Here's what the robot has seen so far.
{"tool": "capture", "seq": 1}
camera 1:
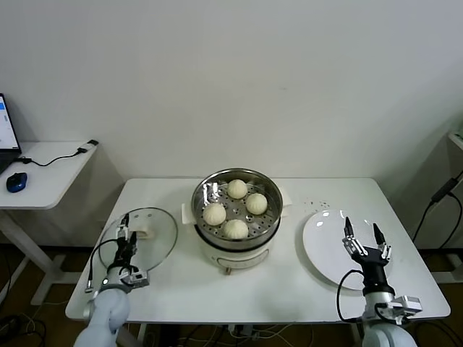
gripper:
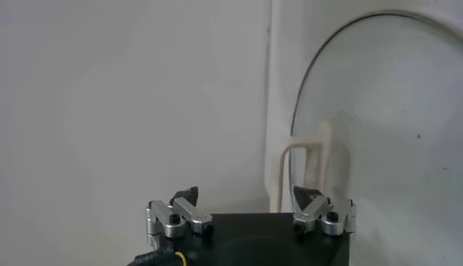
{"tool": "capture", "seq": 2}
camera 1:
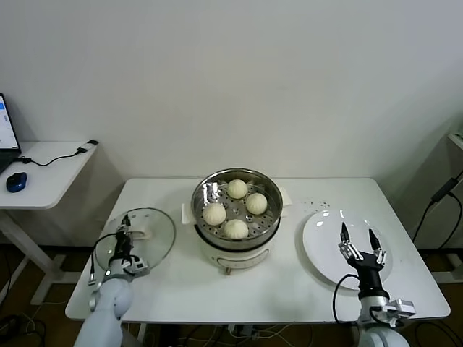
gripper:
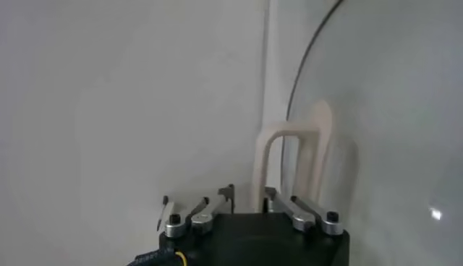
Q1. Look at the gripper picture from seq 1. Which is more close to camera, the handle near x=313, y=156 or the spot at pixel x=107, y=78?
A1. the handle near x=313, y=156

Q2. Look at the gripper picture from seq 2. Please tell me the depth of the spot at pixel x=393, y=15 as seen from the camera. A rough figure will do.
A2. ~6 in

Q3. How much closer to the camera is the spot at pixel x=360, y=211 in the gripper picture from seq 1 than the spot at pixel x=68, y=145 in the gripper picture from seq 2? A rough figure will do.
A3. 11 in

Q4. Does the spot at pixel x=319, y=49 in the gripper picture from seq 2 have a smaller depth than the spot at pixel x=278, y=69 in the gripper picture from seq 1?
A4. yep

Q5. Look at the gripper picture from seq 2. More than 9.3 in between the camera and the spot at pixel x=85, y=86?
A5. yep

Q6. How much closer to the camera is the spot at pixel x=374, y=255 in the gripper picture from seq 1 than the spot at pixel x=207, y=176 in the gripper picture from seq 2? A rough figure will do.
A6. 14 in

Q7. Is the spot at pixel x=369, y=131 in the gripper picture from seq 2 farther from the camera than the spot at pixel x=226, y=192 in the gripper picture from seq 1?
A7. nope

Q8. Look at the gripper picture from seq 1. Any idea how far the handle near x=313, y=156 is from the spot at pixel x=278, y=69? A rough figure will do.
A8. ~8 in

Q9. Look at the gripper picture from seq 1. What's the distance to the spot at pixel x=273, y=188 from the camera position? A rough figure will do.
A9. ~19 in

